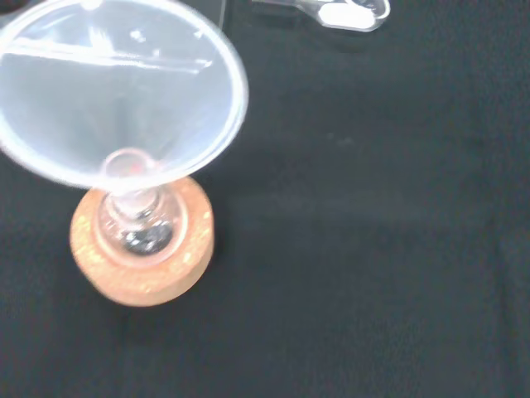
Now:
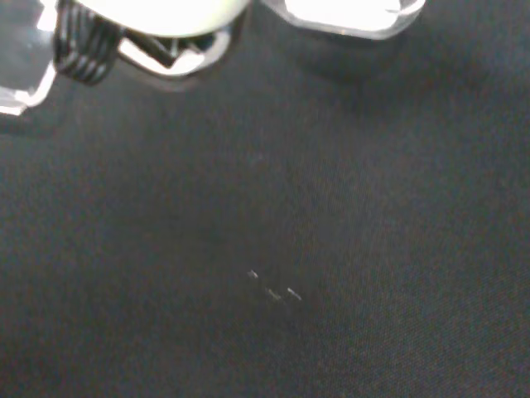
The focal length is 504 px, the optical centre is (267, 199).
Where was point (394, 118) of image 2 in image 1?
[381, 64]
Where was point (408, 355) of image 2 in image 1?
[404, 157]
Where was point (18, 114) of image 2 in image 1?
[198, 72]
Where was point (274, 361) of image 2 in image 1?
[348, 165]
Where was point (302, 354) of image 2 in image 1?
[359, 161]
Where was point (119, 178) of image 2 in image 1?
[257, 98]
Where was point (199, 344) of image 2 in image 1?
[313, 162]
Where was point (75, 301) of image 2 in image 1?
[252, 150]
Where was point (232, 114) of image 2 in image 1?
[304, 67]
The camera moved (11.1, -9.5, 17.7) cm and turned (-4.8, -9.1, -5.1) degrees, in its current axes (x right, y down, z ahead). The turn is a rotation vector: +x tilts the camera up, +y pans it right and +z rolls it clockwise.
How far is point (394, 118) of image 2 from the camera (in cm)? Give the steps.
Match in image 1: (381, 64)
Lens distortion: small
With the camera's turn undone = (381, 64) rotated by (4.8, 9.1, 5.1) degrees = (488, 24)
Shift in x = 488 - 394 = 94 px
Pixels from centre = 488 - 267 = 221 px
Depth = (focal length * move right - pixels from centre * move ahead) / shift = (504 * 11.1 - 221 * 17.7) / 94 = (5594.4 - 3911.7) / 94 = 1682.7 / 94 = 17.9 cm
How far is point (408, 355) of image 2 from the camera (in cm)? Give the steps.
Match in image 1: (404, 157)
Lens distortion: small
With the camera's turn undone = (404, 157) rotated by (4.8, 9.1, 5.1) degrees = (502, 127)
Shift in y = 127 - 355 = -228 px
Pixels from centre = 127 - 199 = -72 px
Depth = (focal length * move down - pixels from centre * move ahead) / shift = (504 * (-9.5) - (-72) * 17.7) / (-228) = (-4788 - (-1274.4)) / (-228) = -3513.6 / (-228) = 15.4 cm
